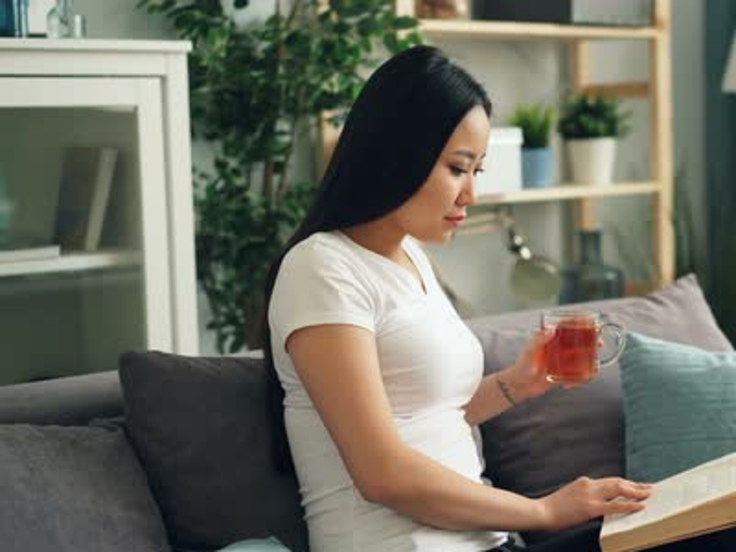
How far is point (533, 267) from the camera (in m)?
3.660
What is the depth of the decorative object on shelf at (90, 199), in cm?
247.1
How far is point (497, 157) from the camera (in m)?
3.387
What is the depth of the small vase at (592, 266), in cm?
366.0
